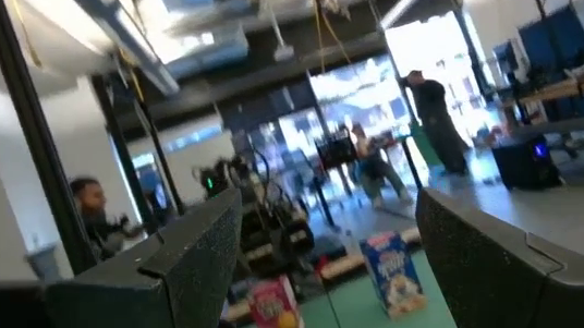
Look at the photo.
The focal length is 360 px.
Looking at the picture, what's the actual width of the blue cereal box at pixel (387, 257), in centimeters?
My estimate is 7.6 centimeters.
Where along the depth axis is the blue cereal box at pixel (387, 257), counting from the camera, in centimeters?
Roughly 62.7 centimeters from the viewpoint.
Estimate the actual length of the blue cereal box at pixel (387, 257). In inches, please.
Estimated 5.6 inches.
